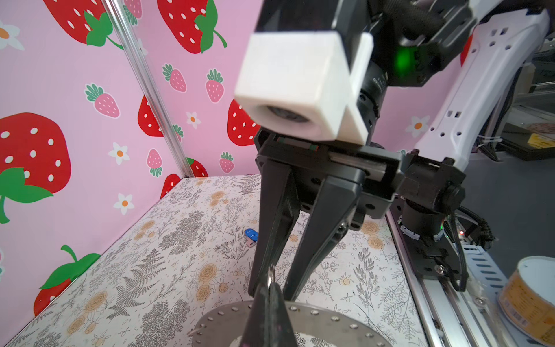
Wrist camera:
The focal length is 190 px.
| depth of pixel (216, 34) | 56.8 centimeters |
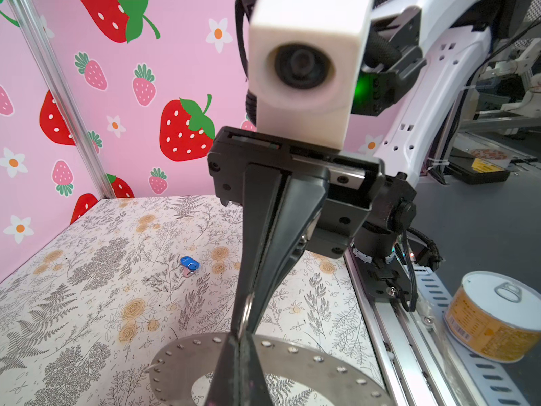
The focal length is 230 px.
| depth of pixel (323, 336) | 32.2 centimeters |
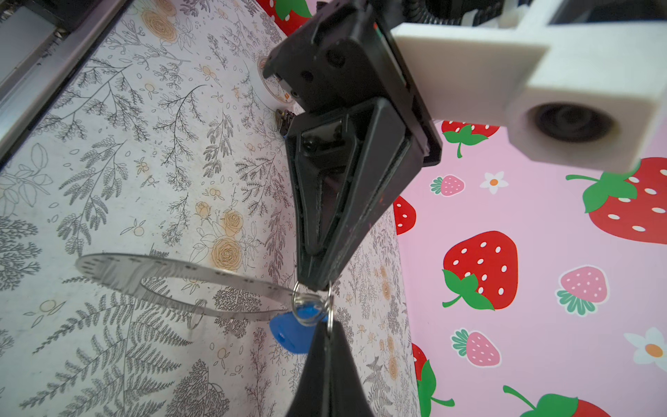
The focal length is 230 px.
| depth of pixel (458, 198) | 68.3 centimeters |
